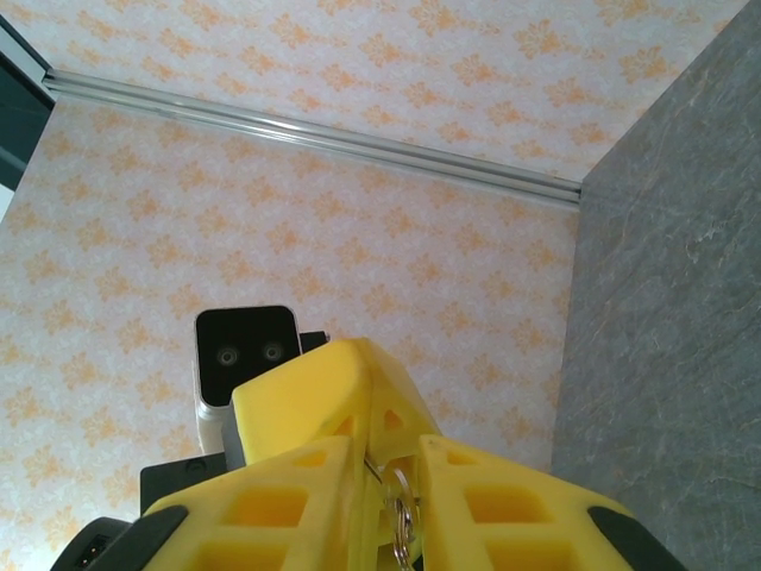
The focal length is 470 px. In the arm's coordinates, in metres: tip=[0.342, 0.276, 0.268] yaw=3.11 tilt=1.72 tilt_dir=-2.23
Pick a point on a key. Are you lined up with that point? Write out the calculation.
Key: pixel (402, 520)
Where the gripper would land, going straight down: right of the picture
Offset right in the picture ≈ -0.017 m
Offset up in the picture ≈ 0.021 m
Picture right, in the arm's axes = (cos(yaw), sin(yaw)) = (cos(3.11), sin(3.11)) = (-1.000, 0.032)
Picture up, in the arm's axes = (-sin(yaw), cos(yaw)) = (-0.032, -1.000)
Move = offset right × picture right + offset up × picture up = -0.017 × (-1.000, 0.032) + 0.021 × (-0.032, -1.000) = (0.016, -0.022) m
Target = tip + move = (0.342, 0.276) + (0.016, -0.022) = (0.358, 0.254) m
Length of the move = √(0.016² + (-0.022)²) = 0.027 m
Lined up (within 0.02 m)? 0.027 ≥ 0.02, so no
